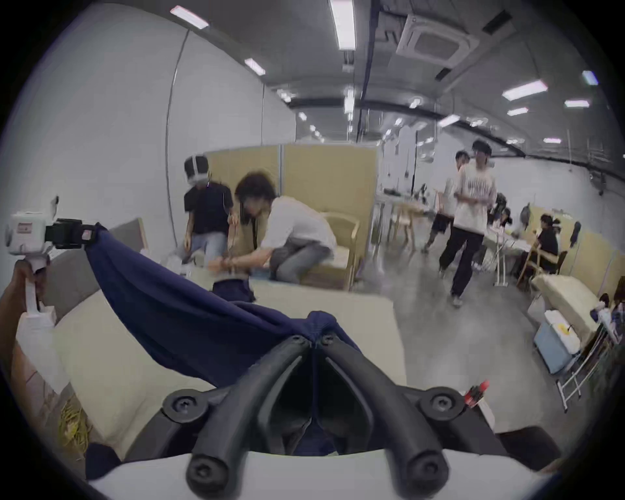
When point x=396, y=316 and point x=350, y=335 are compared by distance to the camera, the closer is point x=350, y=335.
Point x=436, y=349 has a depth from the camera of one hundred ten centimetres.
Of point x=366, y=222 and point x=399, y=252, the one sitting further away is point x=399, y=252.
